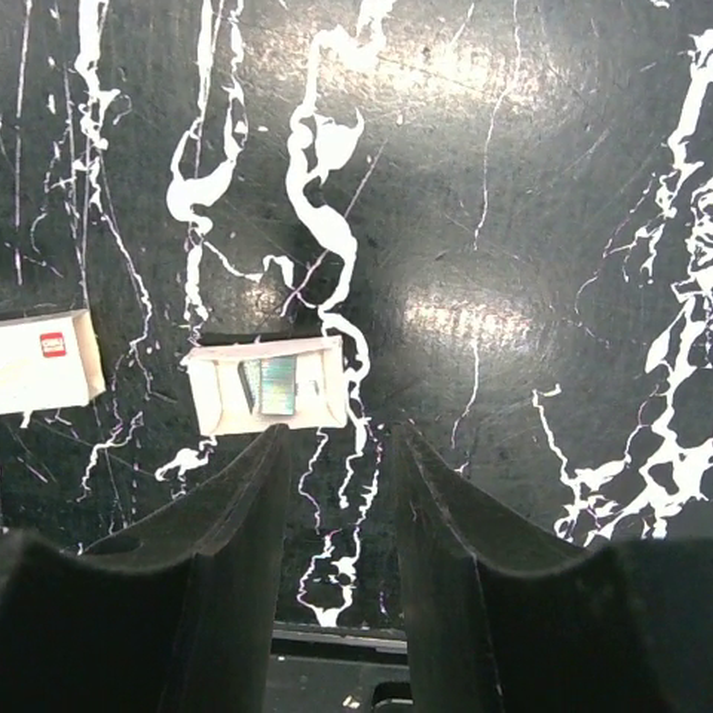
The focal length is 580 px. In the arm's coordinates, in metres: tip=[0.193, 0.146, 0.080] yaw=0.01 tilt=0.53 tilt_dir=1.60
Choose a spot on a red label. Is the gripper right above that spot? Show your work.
Red label: pixel (52, 342)
Going straight down, the gripper lands at: (342, 369)
Error right in the picture ~ -0.097 m
Error up in the picture ~ 0.010 m
Picture right, in the arm's axes = (cos(yaw), sin(yaw)) = (cos(0.01), sin(0.01)) = (1.000, 0.010)
Picture up, in the arm's axes = (-sin(yaw), cos(yaw)) = (-0.010, 1.000)
Move = error right * picture right + error up * picture up = -0.097 * (1.000, 0.010) + 0.010 * (-0.010, 1.000) = (-0.097, 0.009) m
New position = tip + move = (0.193, 0.146) + (-0.097, 0.009) = (0.096, 0.155) m
Distance to move = sqrt((-0.097)**2 + 0.009**2) = 0.097 m
Lined up (within 0.02 m)? 0.097 >= 0.02, so no
